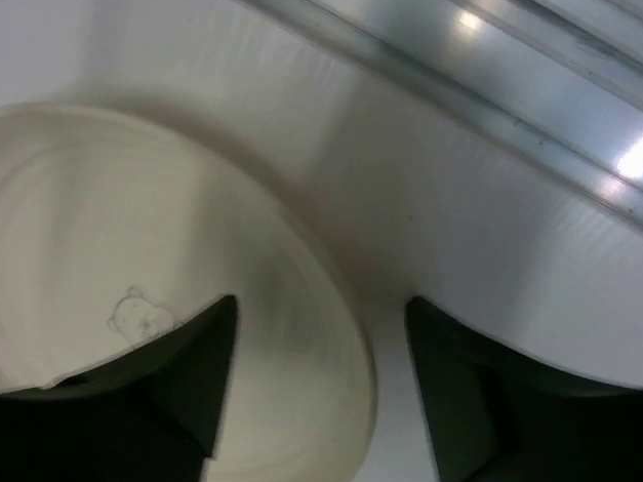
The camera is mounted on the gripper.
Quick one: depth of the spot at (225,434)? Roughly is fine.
Around 0.20m.
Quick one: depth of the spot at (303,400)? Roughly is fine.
Around 0.18m.
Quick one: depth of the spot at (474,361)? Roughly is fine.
Around 0.09m.
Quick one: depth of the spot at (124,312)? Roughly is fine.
Around 0.18m.
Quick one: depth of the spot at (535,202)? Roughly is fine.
Around 0.13m.
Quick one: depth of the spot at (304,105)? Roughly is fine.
Around 0.13m.
